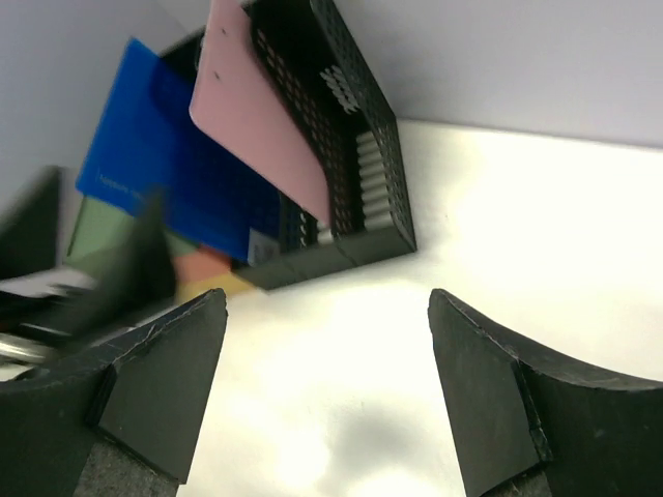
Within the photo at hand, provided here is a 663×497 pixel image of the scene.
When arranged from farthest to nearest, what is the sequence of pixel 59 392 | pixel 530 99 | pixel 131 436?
pixel 530 99 → pixel 131 436 → pixel 59 392

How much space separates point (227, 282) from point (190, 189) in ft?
0.551

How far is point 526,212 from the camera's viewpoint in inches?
19.62

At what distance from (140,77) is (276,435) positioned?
493mm

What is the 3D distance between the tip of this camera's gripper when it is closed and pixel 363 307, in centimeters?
41.2

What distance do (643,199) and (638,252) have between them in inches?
2.50

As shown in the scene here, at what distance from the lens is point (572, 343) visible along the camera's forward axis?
1.382ft

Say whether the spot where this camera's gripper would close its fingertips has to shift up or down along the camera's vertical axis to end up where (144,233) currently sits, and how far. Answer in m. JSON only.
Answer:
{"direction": "up", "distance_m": 0.027}

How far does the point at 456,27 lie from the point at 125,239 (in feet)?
1.369

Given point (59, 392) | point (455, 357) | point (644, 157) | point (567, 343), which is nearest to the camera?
point (59, 392)

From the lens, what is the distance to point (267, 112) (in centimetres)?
46.9

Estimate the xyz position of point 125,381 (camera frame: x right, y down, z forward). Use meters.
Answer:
(-0.043, 0.027, 0.081)

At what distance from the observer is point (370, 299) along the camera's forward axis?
554 millimetres

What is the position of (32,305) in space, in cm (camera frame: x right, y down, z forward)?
(-17.8, 3.5, 23.3)

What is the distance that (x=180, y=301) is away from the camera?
0.936ft

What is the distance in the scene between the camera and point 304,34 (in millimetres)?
504

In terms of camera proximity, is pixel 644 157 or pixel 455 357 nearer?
pixel 455 357

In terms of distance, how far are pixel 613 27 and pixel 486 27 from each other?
0.121 meters

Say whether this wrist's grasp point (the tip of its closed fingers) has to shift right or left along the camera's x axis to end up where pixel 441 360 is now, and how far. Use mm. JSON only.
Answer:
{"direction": "right", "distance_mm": 38}

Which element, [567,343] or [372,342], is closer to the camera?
[567,343]

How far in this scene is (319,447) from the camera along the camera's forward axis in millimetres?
505

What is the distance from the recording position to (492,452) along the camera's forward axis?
0.283 feet

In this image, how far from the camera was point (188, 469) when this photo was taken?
113 millimetres

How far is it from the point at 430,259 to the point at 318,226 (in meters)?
0.188

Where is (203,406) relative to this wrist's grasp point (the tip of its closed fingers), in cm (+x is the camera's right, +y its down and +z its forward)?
(-3.7, 3.1, -2.4)

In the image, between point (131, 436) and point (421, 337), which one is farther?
point (421, 337)

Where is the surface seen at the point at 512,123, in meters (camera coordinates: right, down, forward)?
(0.237, -0.169, 0.557)
